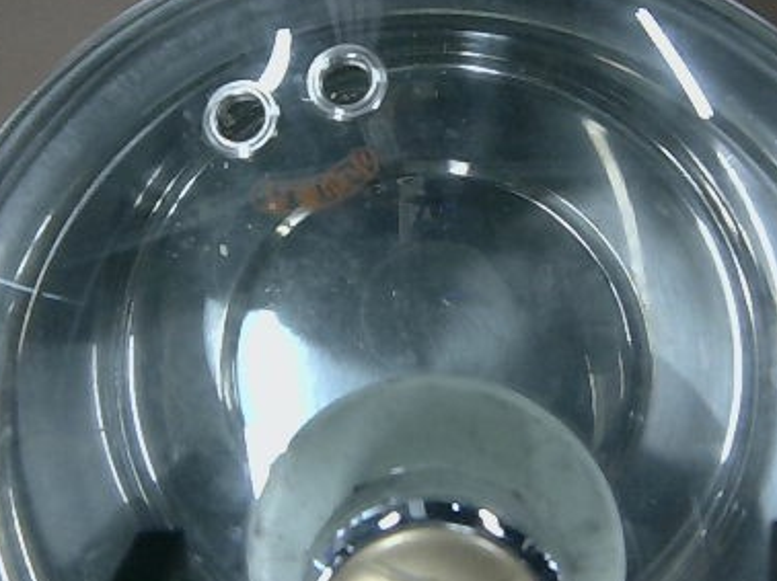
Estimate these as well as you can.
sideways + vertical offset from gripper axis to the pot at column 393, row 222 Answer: In the tool frame, pointing the fingers straight at the pot at column 393, row 222 calls for a shift of 0.015 metres to the left and 0.035 metres up.
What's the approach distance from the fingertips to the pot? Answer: The approach depth from the fingertips to the pot is about 0.144 metres.
